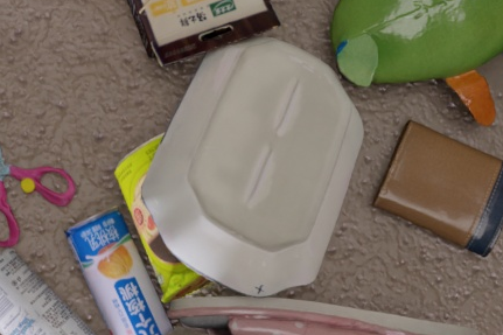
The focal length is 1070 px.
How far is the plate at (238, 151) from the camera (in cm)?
88.2
